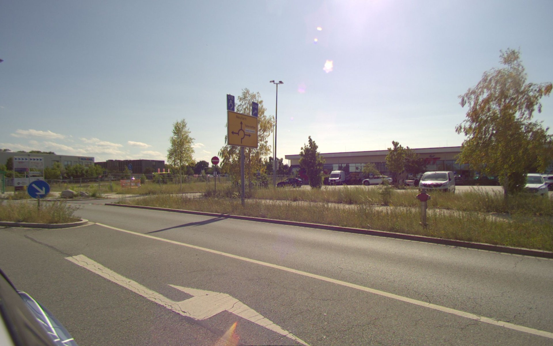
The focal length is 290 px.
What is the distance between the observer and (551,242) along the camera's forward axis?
18.8 ft

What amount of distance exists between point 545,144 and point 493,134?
1.61 m

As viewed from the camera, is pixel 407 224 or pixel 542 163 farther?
pixel 542 163

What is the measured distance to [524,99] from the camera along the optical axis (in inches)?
473

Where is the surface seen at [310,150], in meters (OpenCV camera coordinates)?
(3.20, -1.72, 24.12)

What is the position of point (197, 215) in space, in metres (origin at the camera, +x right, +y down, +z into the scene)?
(-2.97, 1.69, 11.43)

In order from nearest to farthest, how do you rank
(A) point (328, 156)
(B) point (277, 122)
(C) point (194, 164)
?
(B) point (277, 122) < (C) point (194, 164) < (A) point (328, 156)

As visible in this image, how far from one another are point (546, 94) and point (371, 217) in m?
8.73

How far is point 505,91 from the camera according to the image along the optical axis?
38.0 feet

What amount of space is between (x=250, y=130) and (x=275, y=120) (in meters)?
9.94

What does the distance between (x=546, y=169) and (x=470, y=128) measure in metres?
2.97

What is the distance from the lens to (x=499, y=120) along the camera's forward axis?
11.5 meters

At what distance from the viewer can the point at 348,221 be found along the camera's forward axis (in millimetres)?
8992

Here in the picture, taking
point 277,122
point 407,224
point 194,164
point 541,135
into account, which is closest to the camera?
point 407,224

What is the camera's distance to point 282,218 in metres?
9.49

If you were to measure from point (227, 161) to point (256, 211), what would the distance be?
11197 millimetres

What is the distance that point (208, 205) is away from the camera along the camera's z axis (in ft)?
44.2

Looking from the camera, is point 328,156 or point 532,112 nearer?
point 532,112

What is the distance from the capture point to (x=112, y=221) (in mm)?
9532

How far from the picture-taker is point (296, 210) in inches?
398

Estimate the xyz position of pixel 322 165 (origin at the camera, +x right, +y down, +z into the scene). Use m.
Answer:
(4.24, -0.55, 24.08)

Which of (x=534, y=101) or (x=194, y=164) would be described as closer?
(x=534, y=101)

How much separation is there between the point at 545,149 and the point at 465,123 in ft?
9.71
